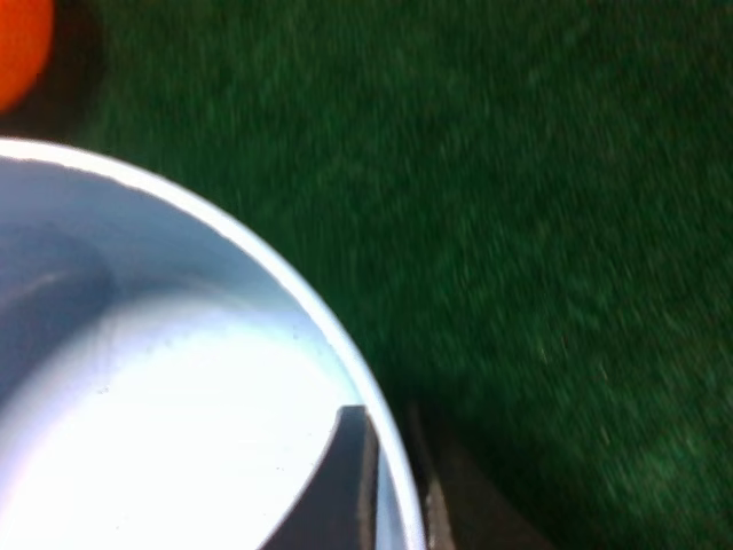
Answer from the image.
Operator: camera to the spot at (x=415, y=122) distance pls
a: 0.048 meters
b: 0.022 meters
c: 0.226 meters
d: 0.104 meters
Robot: c
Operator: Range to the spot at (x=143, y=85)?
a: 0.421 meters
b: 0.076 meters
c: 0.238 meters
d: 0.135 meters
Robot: c
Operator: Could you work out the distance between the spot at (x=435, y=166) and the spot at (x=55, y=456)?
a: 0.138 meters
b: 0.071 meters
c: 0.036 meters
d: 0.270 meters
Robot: a
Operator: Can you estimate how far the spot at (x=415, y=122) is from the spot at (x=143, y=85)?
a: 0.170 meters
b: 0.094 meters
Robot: b
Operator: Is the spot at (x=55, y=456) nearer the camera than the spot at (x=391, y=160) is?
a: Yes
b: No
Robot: a
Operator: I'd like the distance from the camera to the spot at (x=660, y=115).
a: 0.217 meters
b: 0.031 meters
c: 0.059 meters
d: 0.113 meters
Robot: a
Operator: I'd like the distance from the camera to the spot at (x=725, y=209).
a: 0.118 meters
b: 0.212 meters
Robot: b
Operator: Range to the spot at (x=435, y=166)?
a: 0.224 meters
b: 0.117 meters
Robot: a
